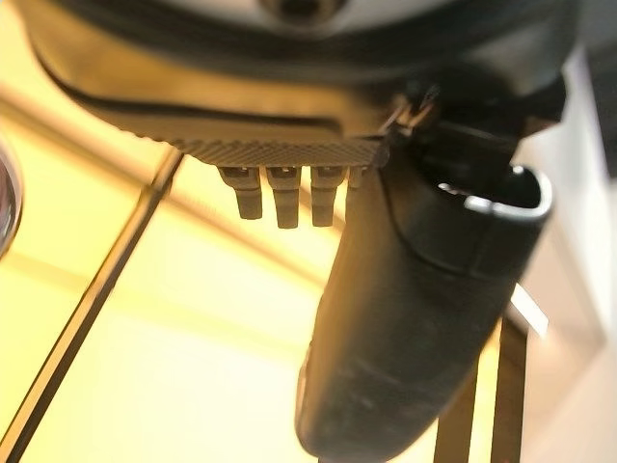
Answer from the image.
Query: How much distance separates the camera from the surface at [468, 317]?
(A) 0.10 m
(B) 0.06 m
Result: B
Query: Depth check: is the surface at [459, 123] in front of the surface at [337, 408] from the camera's point of view?
(A) No
(B) Yes
Result: B
Query: Please give distance of the surface at [468, 317] from the surface at [366, 309].
(A) 0.04 m
(B) 0.13 m
(C) 0.02 m
(D) 0.07 m
Result: C
Query: how far away is the surface at [459, 123] from the surface at [177, 132]
(A) 0.06 m
(B) 0.04 m
Result: A
Query: In this picture, how far from the camera is the surface at [394, 323]?
(A) 0.03 m
(B) 0.06 m
Result: B
Query: Distance from camera to the surface at [363, 410]: does it exceed 0.04 m?
(A) No
(B) Yes
Result: B
Query: The surface at [394, 323] to the surface at [363, 410], how far?
(A) 0.05 m
(B) 0.03 m
Result: B
Query: What's the z-distance of the surface at [177, 132] from the camera?
(A) 0.32 m
(B) 0.07 m
(C) 0.69 m
(D) 0.14 m
Result: B
